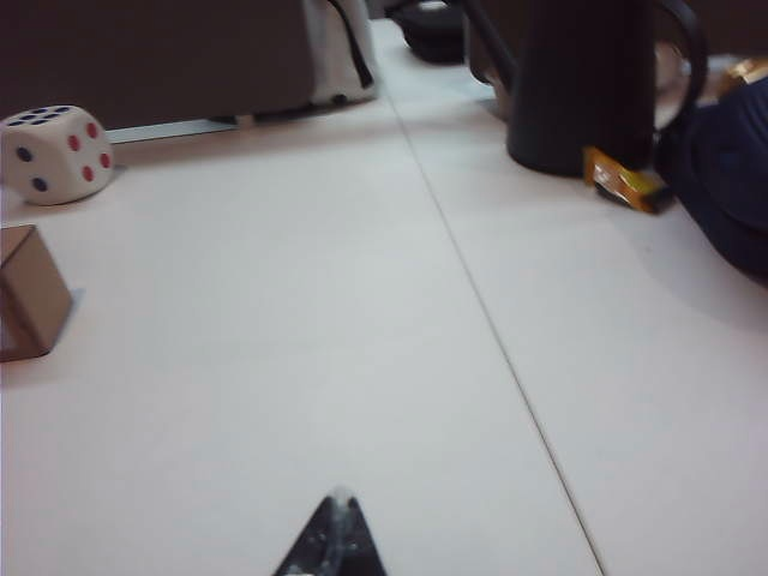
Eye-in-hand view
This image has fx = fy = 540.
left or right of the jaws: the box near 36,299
To bring the tool in line with the box near 36,299, nudge it left.
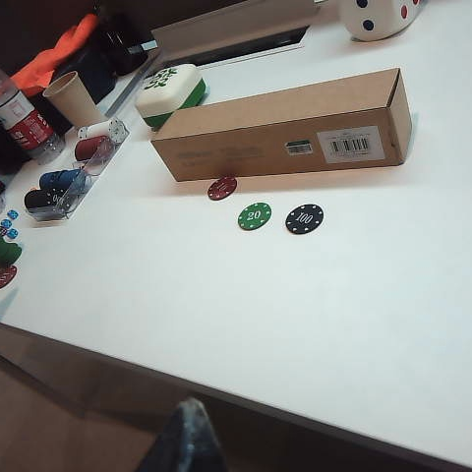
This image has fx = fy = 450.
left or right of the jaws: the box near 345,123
To bring the tool in line with the box near 345,123, nudge it right.
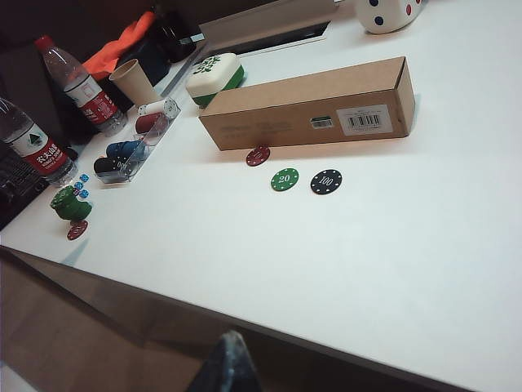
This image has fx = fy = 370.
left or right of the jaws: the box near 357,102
To bring the tool in line with the box near 357,102, nudge it right.
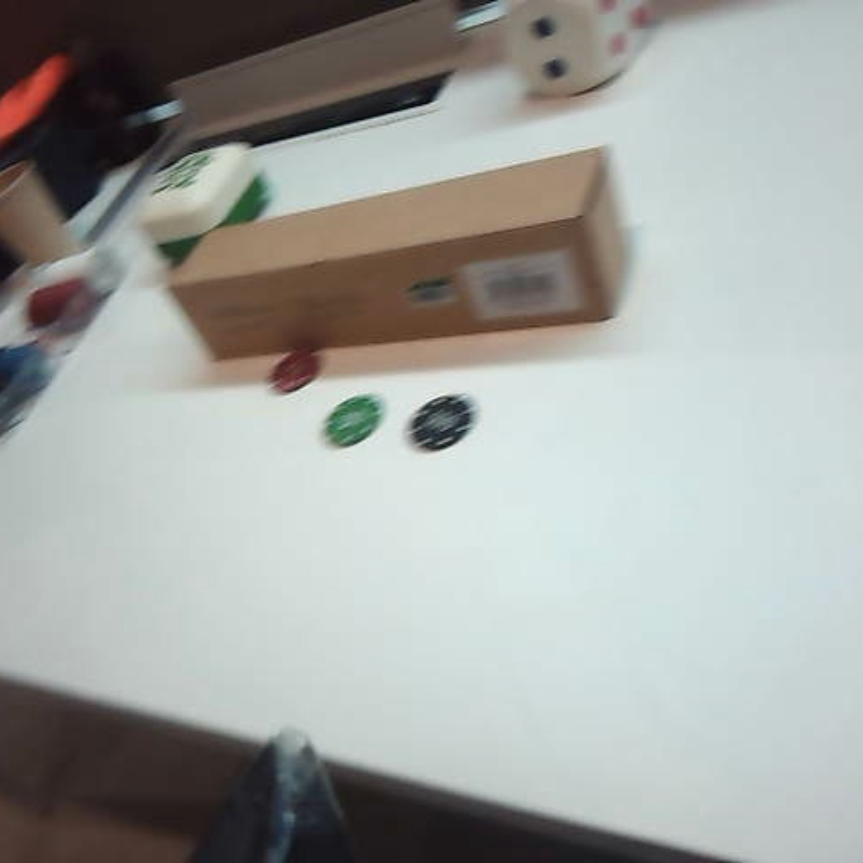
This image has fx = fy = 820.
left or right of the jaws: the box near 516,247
To bring the tool in line with the box near 516,247, nudge it right.
